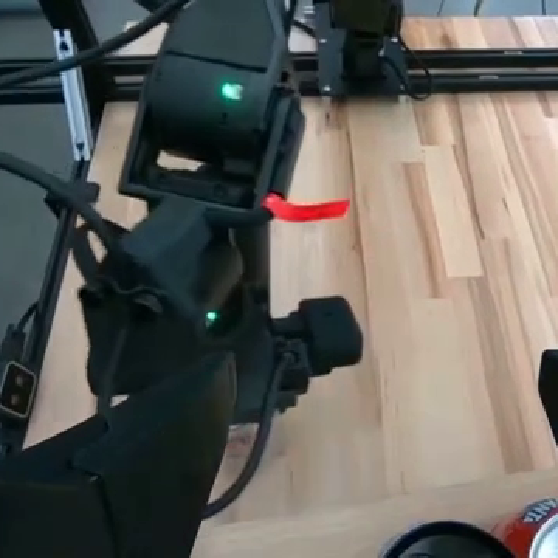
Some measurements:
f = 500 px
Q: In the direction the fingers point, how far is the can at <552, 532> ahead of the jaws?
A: 5.5 cm
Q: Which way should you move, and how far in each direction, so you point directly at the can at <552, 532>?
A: 7.1 cm to the right, then 10.7 cm down
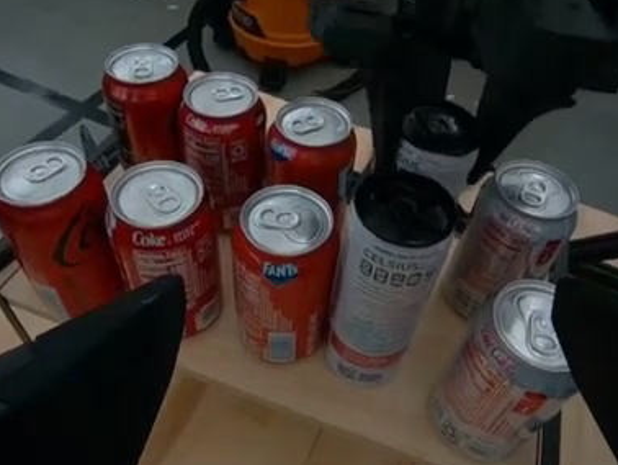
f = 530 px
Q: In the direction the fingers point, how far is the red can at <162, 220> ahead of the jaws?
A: 18.6 cm
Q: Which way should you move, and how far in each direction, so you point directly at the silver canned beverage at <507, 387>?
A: 8.4 cm to the right, then 12.5 cm down
